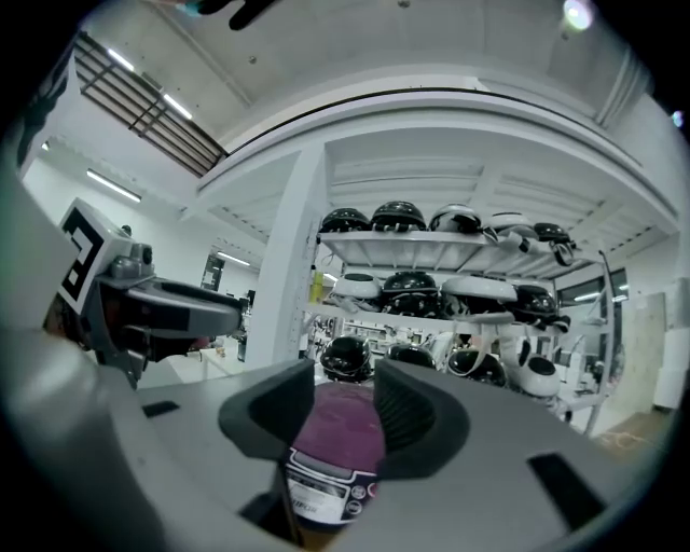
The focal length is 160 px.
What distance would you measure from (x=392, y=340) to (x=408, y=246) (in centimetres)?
464.0

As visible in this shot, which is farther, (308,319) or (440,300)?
(308,319)

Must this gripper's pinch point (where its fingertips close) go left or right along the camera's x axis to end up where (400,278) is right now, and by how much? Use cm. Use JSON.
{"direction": "right", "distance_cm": 28.1}

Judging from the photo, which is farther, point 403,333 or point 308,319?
point 403,333

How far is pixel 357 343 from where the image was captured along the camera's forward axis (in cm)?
101.9

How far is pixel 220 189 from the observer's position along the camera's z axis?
161.5cm

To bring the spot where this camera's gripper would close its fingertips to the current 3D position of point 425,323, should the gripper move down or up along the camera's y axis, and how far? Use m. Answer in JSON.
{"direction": "down", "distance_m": 0.148}

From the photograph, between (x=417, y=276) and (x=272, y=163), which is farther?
(x=272, y=163)

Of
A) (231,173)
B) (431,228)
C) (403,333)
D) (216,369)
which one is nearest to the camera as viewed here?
(431,228)

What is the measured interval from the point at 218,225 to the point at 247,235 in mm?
653

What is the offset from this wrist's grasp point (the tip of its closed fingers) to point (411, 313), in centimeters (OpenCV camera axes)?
(30.7, 10.9, 60.0)

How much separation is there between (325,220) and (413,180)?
1282mm

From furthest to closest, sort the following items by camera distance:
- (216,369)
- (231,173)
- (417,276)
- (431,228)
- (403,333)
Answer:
1. (403,333)
2. (231,173)
3. (216,369)
4. (431,228)
5. (417,276)

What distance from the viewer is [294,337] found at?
859mm

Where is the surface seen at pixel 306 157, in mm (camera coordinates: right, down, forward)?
(-293, -907, 1053)

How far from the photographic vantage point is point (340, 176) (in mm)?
1687

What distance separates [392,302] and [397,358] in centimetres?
31.8

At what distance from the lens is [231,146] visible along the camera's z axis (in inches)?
120.17

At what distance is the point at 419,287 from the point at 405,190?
1510mm

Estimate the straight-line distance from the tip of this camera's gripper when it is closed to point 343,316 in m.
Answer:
0.692

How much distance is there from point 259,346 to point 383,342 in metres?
4.837

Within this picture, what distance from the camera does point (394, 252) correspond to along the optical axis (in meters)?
1.055

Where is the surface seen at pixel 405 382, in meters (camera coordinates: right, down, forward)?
(0.032, 0.056, 0.075)

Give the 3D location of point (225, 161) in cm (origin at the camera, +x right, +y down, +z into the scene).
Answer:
(-157.9, -154.0, 158.6)

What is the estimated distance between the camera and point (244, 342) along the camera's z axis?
1360 mm

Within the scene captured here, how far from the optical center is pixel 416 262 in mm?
1148

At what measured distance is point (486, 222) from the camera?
0.672 meters
